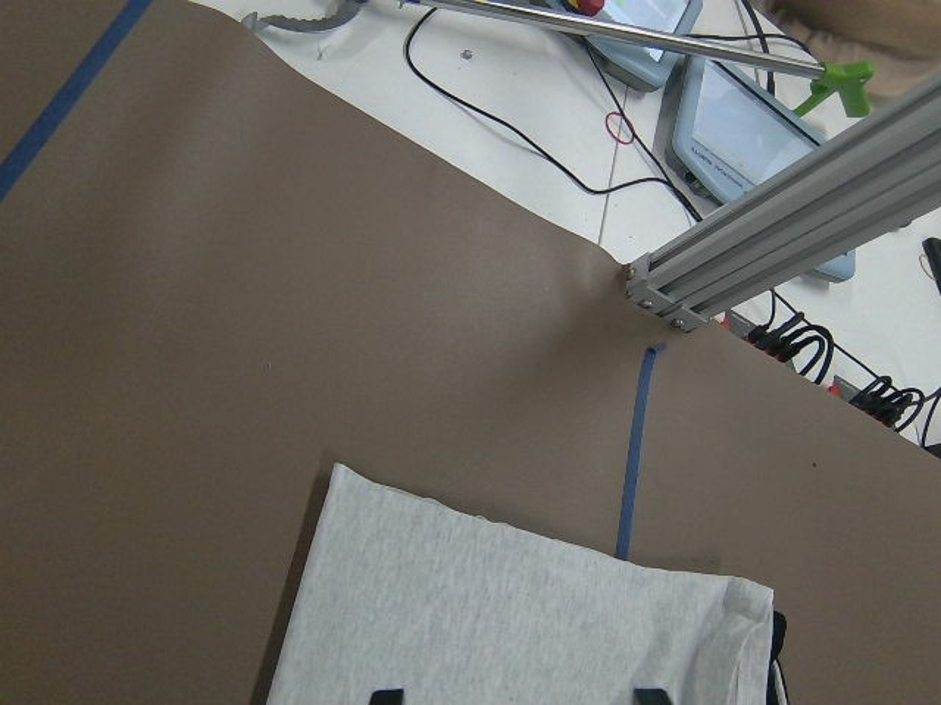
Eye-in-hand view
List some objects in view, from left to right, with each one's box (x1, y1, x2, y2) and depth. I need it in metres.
light gray cloth: [268, 466, 772, 705]; 0.361 m
metal rod: [628, 76, 941, 330]; 0.363 m
green plastic clamp: [794, 62, 875, 118]; 0.869 m

